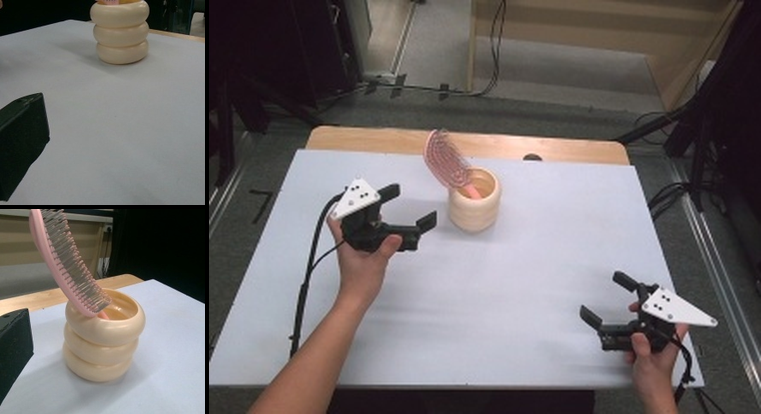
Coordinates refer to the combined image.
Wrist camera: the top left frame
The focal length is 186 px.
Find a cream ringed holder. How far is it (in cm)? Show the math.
Location: (121, 32)
Opposite edges: (93, 32), (148, 32)
Size in the image = 148 - 93 = 55 px
Physical size ≈ 9.6 cm
Distance = focal length * physical size / size in the image = 186 * 9.6 / 55 = 32.5 cm
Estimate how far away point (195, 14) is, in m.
3.810
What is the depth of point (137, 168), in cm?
16.4
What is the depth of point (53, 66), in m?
0.355
